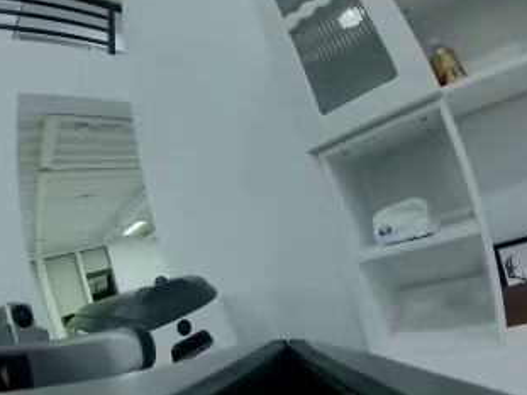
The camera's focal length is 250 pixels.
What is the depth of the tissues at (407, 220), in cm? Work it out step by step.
Actual size ≈ 12.1 cm
Endpoints: (374, 232), (430, 213)
Apparent size = sqrt((430 - 374)^2 + (232 - 213)^2) = 59 px
Depth = focal length * actual size / apparent size = 250 * 12.1 / 59 = 51.3 cm
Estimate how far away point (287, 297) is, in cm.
98.6
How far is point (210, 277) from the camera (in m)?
1.255
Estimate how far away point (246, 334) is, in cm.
115.7
